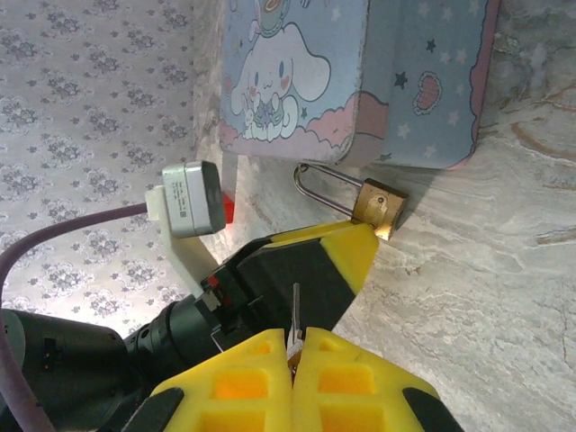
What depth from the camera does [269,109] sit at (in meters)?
0.194

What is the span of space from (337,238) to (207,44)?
530 millimetres

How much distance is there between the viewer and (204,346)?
0.642 feet

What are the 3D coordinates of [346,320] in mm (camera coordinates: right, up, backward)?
(42, -76, -257)

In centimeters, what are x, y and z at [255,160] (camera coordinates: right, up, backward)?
(-4.0, 6.5, -40.9)

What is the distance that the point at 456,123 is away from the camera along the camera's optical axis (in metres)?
0.156

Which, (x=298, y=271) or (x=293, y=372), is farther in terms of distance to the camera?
(x=298, y=271)

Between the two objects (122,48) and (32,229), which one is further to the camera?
(122,48)

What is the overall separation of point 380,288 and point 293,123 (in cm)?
12.0

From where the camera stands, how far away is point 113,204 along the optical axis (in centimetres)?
67.1

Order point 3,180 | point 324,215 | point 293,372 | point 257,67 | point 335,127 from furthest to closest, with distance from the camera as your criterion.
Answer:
point 3,180 > point 324,215 > point 257,67 > point 335,127 > point 293,372

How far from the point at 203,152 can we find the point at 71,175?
0.833 ft

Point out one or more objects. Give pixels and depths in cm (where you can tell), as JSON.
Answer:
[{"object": "padlock", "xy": [378, 205], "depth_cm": 20.7}, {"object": "key", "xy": [294, 310]}]

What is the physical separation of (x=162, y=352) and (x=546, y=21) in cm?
24.3

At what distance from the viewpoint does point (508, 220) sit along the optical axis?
0.152m

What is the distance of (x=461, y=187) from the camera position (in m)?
0.172

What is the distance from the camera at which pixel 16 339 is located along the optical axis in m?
0.145

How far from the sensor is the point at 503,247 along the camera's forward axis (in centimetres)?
15.4
